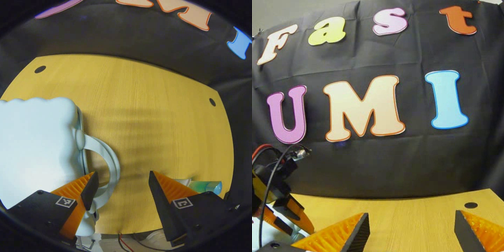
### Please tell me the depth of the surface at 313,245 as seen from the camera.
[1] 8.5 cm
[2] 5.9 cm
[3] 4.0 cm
1

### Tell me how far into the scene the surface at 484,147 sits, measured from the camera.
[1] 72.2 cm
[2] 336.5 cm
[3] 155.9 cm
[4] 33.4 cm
1

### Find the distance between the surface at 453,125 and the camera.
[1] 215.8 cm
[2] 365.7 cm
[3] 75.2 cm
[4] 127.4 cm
3

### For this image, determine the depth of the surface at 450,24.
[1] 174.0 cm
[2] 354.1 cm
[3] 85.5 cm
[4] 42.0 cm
3

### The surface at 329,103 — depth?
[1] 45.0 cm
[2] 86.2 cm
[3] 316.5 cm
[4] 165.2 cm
2

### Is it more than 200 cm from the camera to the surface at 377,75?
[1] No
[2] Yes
1

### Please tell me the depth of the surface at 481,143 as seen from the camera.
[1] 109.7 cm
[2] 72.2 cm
2

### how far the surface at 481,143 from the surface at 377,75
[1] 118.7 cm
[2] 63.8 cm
2

